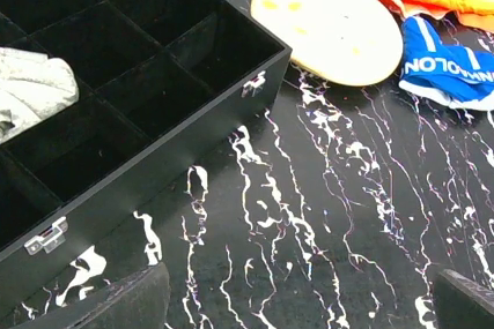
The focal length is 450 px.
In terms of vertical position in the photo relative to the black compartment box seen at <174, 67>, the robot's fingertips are further down.
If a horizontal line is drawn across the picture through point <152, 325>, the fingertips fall above it.
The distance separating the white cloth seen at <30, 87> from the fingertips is 330 millimetres.
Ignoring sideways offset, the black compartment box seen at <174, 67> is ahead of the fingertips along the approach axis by 300 millimetres.
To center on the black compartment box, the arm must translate left.
